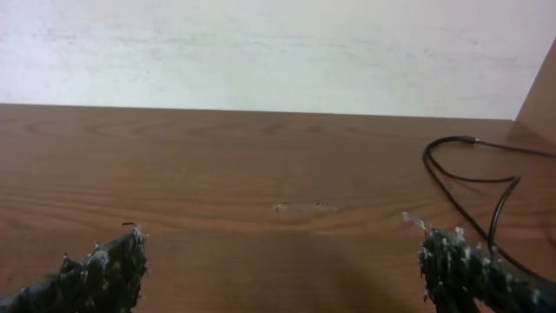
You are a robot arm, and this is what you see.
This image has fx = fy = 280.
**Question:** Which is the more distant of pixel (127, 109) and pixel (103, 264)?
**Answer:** Pixel (127, 109)

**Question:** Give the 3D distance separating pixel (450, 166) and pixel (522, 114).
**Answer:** 12.7 inches

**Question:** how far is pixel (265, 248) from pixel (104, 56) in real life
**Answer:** 19.8 inches

